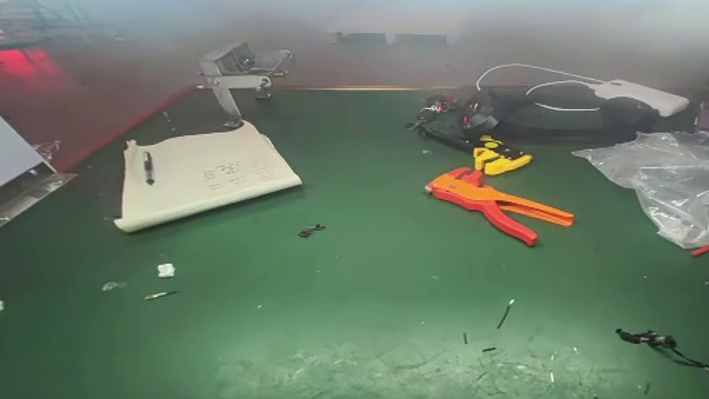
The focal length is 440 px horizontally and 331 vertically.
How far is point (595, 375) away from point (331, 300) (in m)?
0.233

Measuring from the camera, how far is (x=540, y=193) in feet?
1.565

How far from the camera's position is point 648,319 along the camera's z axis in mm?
310

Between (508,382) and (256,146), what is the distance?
1.743ft

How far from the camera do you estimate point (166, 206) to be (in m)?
0.556

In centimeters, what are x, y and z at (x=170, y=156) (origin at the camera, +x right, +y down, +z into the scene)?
(-24.4, -7.9, 70.4)

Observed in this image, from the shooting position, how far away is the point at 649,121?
1.822ft

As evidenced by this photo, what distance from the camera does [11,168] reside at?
64.2cm

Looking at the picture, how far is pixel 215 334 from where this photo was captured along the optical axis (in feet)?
1.304

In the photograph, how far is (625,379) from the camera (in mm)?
274

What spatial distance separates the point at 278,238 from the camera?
1.629 ft

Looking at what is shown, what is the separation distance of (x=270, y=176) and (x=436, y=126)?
0.901ft

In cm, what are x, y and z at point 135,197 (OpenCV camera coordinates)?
(-24.1, -0.2, 59.2)

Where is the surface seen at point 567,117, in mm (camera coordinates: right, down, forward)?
(325, -171, 619)

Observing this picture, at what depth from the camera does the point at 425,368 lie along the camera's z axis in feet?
1.053
